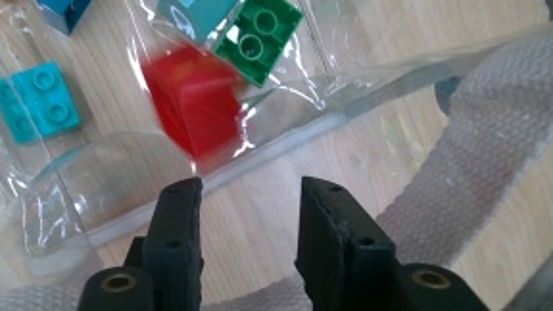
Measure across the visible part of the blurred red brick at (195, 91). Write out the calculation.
True size: about 6.4 cm
Opposite edges: (176, 45), (222, 153)
Apparent size = sqrt((222 - 176)^2 + (153 - 45)^2) = 117 px
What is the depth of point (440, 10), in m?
0.272
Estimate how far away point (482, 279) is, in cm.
29.1
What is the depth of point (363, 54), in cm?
25.9
